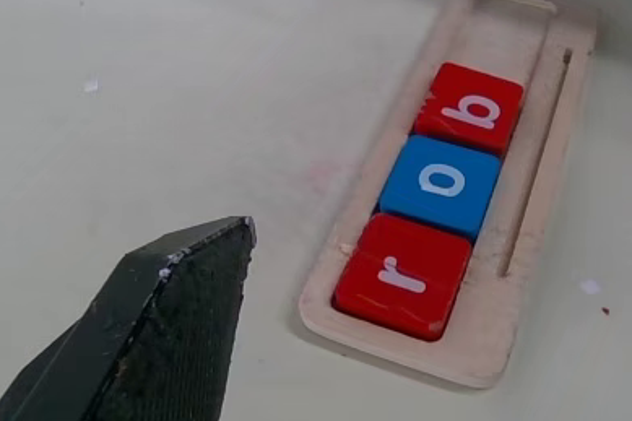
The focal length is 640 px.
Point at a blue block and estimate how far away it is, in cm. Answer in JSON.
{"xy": [441, 182], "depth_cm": 19.8}
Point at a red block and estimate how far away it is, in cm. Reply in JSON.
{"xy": [405, 270], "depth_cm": 17.9}
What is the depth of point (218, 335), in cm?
8.7
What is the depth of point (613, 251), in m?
0.193
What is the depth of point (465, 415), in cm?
16.2
